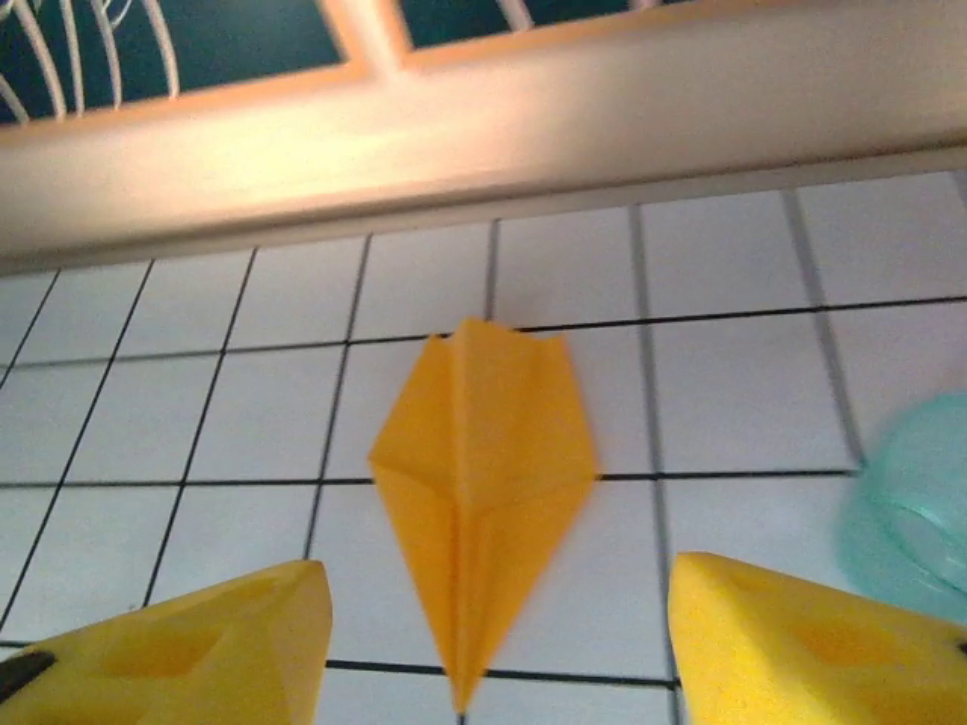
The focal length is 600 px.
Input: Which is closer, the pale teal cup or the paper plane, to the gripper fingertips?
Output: The paper plane is nearest.
